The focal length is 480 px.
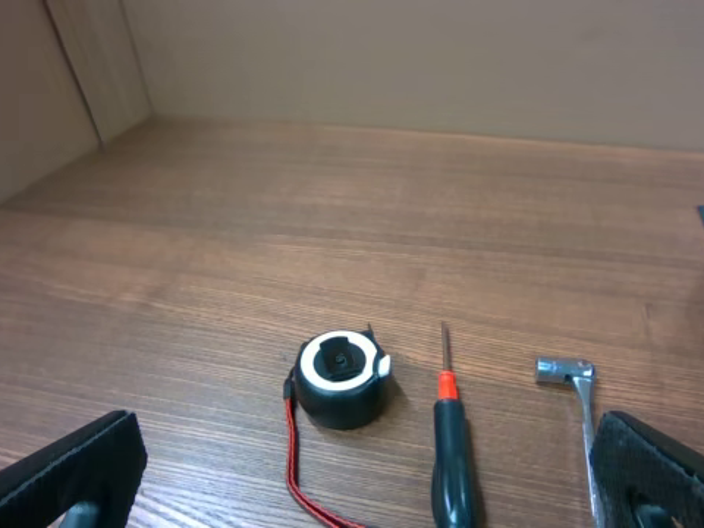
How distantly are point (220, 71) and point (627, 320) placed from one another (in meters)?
0.582

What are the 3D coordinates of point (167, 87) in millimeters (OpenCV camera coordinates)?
(-265, -255, 697)

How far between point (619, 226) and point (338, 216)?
0.844ft

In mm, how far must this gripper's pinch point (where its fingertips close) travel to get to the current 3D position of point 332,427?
189

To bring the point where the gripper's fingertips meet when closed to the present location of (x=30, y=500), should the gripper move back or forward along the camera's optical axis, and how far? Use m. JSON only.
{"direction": "back", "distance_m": 0.028}

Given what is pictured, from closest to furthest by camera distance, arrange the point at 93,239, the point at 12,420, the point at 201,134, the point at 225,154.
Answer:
the point at 12,420, the point at 93,239, the point at 225,154, the point at 201,134

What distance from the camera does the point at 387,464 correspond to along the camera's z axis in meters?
0.255

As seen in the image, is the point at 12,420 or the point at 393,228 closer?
the point at 12,420

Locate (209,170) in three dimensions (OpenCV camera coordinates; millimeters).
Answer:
(-165, -108, 561)

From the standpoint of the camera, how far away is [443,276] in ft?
1.240

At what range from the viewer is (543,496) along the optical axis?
23.4cm

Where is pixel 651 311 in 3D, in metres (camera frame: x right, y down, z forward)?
(0.215, 0.034, 0.330)

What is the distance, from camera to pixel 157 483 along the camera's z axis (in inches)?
10.10

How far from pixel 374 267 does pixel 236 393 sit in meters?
0.151

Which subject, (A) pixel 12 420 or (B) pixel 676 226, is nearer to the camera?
(A) pixel 12 420

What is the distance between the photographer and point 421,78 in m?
0.573

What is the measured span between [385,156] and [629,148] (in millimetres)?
283

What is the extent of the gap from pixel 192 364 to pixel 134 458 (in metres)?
0.239

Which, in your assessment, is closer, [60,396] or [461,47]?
[60,396]

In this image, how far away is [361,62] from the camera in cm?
58.6

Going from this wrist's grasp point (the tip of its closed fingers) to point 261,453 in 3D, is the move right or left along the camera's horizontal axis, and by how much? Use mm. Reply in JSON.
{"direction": "left", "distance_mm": 53}

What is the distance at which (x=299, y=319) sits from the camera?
13.83 inches

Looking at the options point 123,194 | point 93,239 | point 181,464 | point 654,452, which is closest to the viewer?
point 654,452

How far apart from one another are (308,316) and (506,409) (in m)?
0.153

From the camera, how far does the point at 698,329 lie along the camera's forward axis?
1.030 feet

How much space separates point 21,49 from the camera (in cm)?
54.1

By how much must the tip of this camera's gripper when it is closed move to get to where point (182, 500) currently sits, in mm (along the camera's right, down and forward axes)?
(-91, 88, 153)
